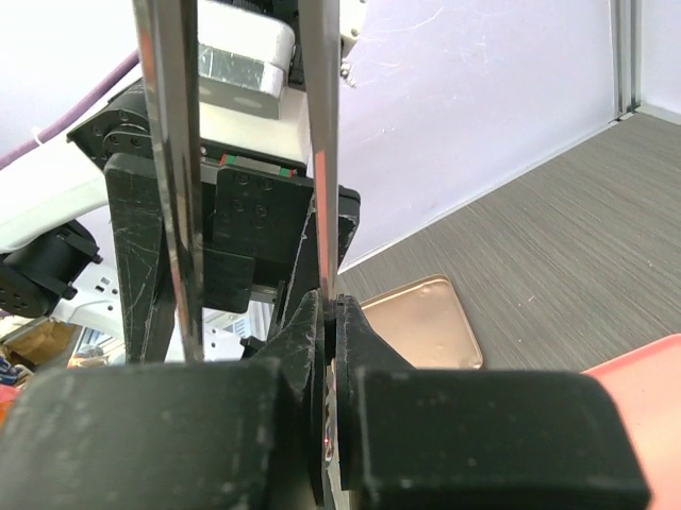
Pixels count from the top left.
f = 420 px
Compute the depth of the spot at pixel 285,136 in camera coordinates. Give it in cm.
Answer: 17.9
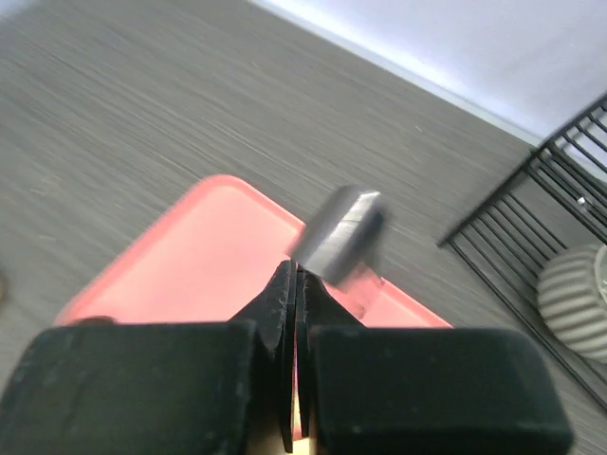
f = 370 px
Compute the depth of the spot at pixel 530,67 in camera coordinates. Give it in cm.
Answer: 43.3
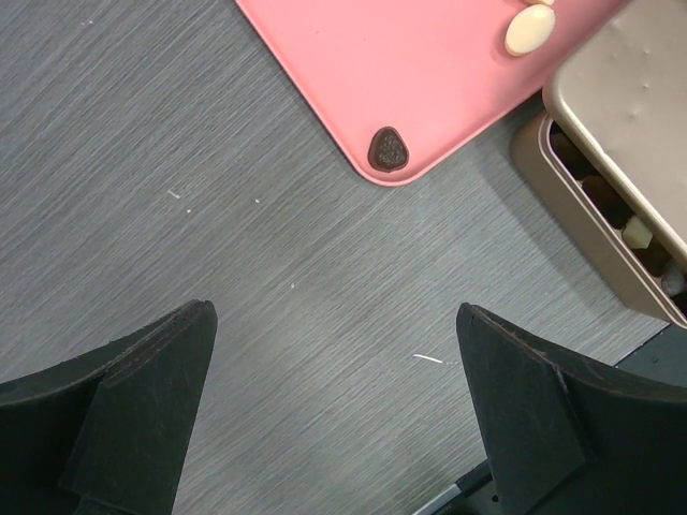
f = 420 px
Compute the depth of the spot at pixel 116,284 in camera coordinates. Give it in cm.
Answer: 34.2
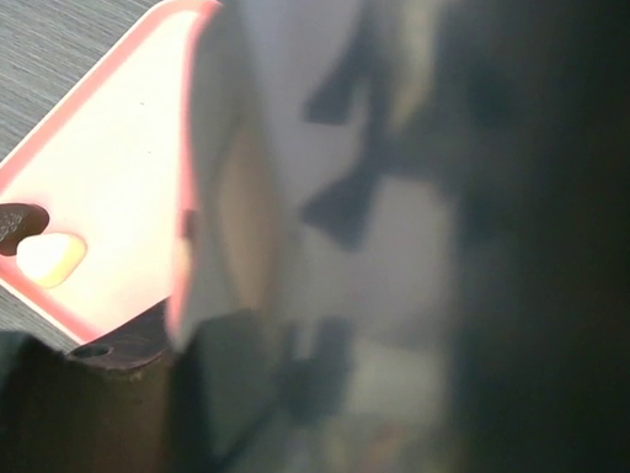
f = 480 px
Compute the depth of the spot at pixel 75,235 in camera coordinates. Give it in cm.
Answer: 26.5
